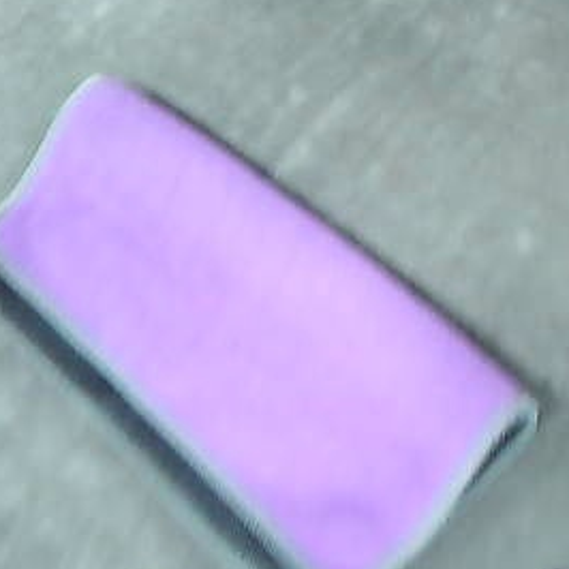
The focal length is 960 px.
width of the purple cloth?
4.1 inches
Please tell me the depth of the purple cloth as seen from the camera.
14.0 inches
